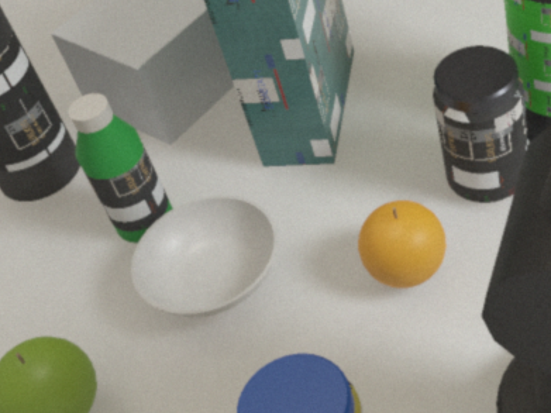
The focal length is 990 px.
> What's the as-the-crow-flies distance from the bottle near (117, 168) to the box near (279, 10)?
A) 503 millimetres
B) 299 millimetres
C) 177 millimetres
C)
> Estimate the distance from the camera to the bottle near (117, 168).
A) 792 millimetres
B) 6378 millimetres
C) 1587 millimetres
D) 3181 millimetres
A)
> the depth at the spot at pixel (55, 61)?
A) 1055 millimetres
B) 599 millimetres
A)
> What distance is there between the spot at pixel (55, 61) and the spot at pixel (496, 181)?
A) 1405 millimetres
B) 510 millimetres
C) 847 millimetres
B)
> Tell me the distance between the camera and the box near (279, 10).
A) 428 millimetres
B) 1286 millimetres
C) 742 millimetres
C)
> Check whether the spot at pixel (468, 50) lies at a greater depth than the spot at pixel (2, 168).
A) Yes
B) No
B)
> Can you tell how far the spot at pixel (250, 62) is from the camera?
A) 470 millimetres
B) 787 millimetres
C) 168 millimetres
D) 281 millimetres
B)
> Of the spot at pixel (496, 181) and the spot at pixel (54, 152), which is a longer way from the camera?
A) the spot at pixel (54, 152)
B) the spot at pixel (496, 181)
A)
